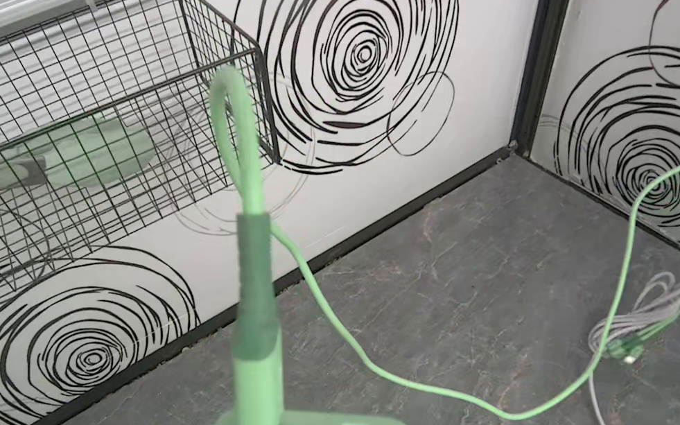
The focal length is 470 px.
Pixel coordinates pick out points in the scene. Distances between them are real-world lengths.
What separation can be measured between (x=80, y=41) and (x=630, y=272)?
67.0cm

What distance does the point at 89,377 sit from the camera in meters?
0.59

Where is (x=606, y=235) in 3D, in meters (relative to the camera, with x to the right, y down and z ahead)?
(0.367, 0.034, 0.675)

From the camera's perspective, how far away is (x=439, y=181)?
806 millimetres

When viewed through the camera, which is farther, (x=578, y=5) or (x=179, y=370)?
(x=578, y=5)

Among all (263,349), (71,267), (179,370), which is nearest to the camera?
(263,349)

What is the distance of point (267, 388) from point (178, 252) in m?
0.55

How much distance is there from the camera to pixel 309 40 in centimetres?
55.2

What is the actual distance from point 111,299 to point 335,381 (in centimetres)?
29.8

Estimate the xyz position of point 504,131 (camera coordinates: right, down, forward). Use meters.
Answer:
(0.280, -0.125, 0.847)

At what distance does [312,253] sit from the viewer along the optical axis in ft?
2.35

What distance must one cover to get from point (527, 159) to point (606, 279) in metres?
0.25

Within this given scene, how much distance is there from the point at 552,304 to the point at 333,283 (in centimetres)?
28.4

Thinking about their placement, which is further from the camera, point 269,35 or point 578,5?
point 578,5

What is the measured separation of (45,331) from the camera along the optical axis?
528mm

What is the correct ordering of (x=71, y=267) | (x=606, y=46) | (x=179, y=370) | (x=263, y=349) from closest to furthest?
(x=263, y=349) < (x=71, y=267) < (x=179, y=370) < (x=606, y=46)

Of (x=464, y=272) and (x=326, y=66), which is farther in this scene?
(x=464, y=272)

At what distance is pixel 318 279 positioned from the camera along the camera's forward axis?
0.66 m

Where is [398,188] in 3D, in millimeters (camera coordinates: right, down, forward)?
(89, -31, 755)

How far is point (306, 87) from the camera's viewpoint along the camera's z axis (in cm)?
58.1

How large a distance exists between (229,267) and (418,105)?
347mm

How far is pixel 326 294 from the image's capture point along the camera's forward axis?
25.28 inches

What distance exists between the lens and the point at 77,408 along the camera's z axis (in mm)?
566
